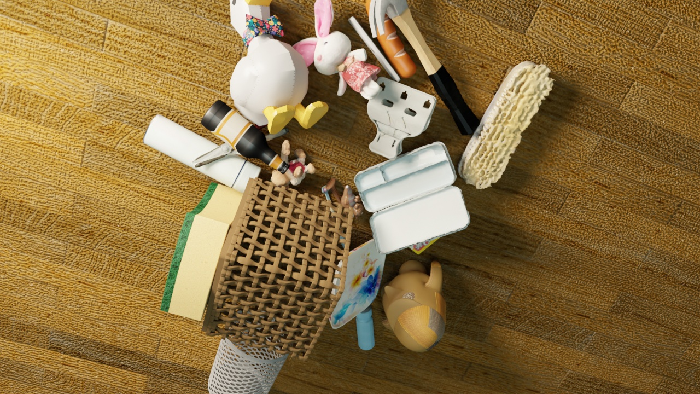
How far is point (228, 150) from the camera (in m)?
0.984
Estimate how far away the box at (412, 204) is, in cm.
102.0
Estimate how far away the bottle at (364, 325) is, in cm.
119.3
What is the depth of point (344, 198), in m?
1.050
